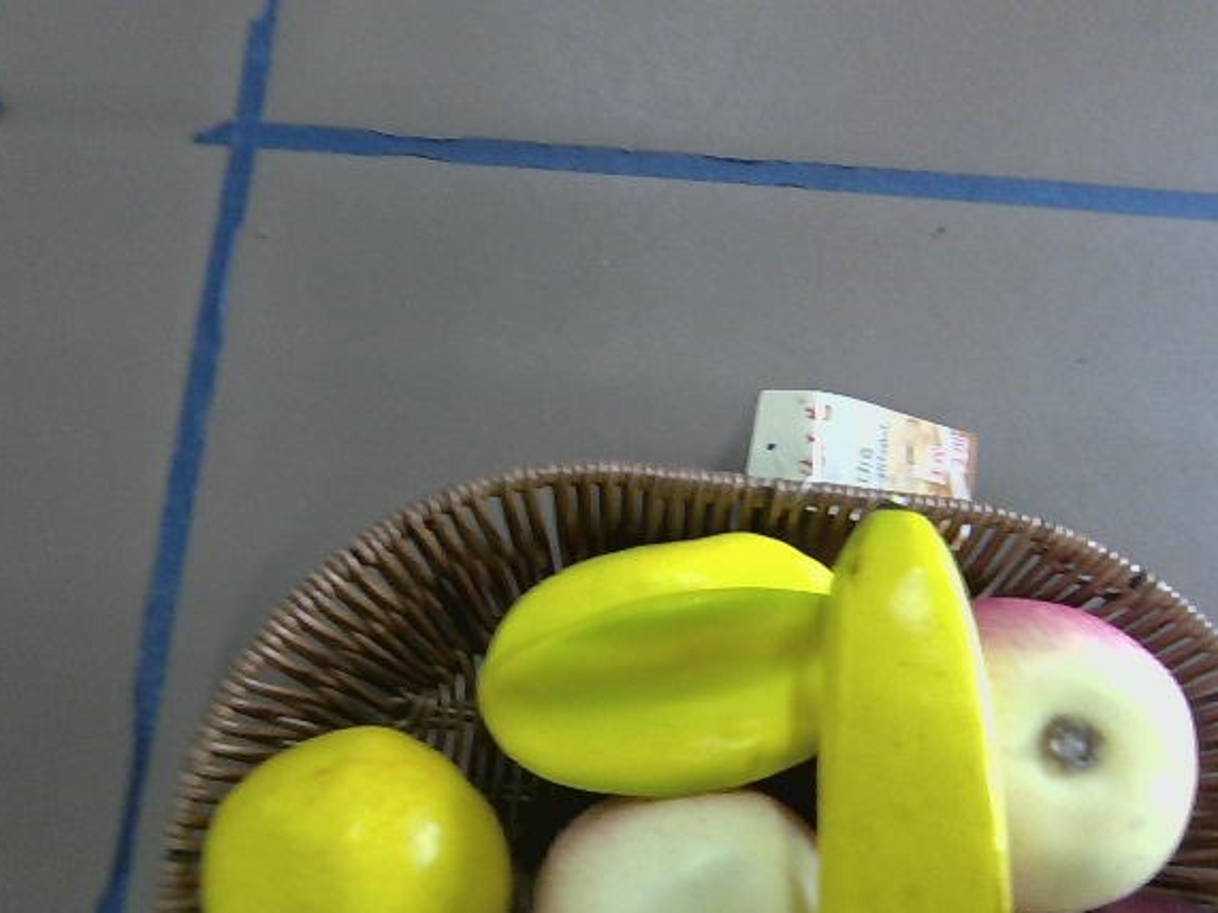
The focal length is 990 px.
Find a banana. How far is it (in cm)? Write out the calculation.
Position in the image: (916, 897)
Edges: (820, 765), (995, 765)
Size in pixels = 995 - 820 = 175 px
Real size ≈ 3.5 cm
Distance from the camera = focal length · real size / size in pixels = 990 · 3.5 / 175 = 19.8 cm
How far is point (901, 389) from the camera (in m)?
0.330
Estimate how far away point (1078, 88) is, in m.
0.351
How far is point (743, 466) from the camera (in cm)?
32.4
